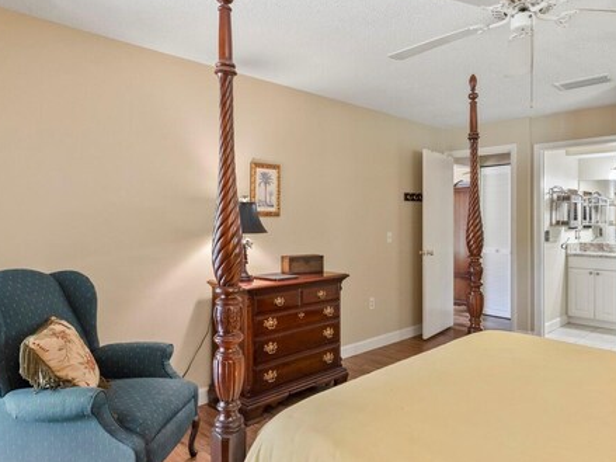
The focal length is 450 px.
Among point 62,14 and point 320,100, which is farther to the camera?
point 320,100

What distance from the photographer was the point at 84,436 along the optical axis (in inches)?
73.6

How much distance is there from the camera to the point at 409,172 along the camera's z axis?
4.90 m

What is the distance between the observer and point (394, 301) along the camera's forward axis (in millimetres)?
4726

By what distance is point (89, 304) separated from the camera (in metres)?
2.50

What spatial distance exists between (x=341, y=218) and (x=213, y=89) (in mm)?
1619

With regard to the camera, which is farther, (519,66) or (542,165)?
(542,165)

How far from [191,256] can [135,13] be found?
60.5 inches

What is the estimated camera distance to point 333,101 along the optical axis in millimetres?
4170

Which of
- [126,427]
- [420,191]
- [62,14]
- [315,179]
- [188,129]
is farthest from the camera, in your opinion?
[420,191]

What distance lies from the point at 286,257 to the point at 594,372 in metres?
2.28

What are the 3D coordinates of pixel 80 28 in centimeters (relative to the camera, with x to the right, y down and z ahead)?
(-131, -118, 274)

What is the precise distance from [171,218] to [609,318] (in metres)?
4.96

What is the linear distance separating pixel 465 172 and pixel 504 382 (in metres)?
5.46

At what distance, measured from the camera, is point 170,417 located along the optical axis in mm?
2118

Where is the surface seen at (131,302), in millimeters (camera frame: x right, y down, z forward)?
(-1113, 456, 2926)

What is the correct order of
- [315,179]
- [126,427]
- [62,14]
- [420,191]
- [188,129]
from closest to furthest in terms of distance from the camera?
[126,427]
[62,14]
[188,129]
[315,179]
[420,191]

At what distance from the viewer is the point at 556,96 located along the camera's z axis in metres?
3.86

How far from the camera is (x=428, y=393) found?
4.90 ft

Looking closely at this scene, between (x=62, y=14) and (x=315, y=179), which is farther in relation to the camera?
(x=315, y=179)

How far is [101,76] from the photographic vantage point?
2.83 m

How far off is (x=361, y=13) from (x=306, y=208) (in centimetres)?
183

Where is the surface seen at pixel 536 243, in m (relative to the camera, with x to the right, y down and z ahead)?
(2.42, 0.13, 4.55)
